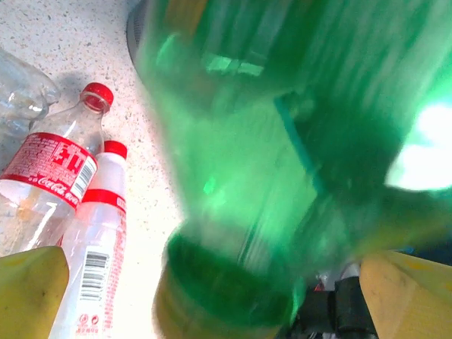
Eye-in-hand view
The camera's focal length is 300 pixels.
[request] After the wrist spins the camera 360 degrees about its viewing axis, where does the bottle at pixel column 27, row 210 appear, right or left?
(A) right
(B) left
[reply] B
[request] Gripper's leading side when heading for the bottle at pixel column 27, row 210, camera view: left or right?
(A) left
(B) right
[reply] A
